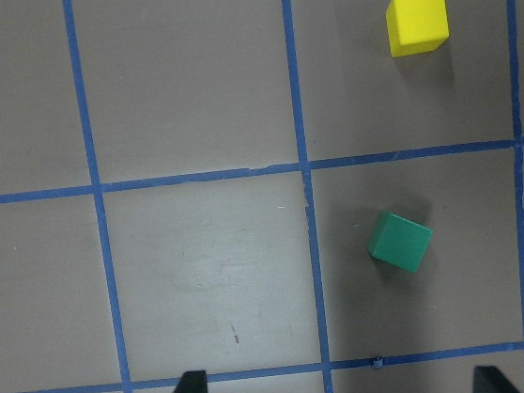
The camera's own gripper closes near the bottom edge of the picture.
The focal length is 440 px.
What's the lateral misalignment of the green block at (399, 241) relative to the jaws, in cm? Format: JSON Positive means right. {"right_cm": 8.5}
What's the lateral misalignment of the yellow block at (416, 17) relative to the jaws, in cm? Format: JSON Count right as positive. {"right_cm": 9.7}
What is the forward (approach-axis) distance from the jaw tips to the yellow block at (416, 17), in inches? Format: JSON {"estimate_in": 11.6}
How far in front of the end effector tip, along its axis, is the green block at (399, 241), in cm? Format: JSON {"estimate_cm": 29.2}
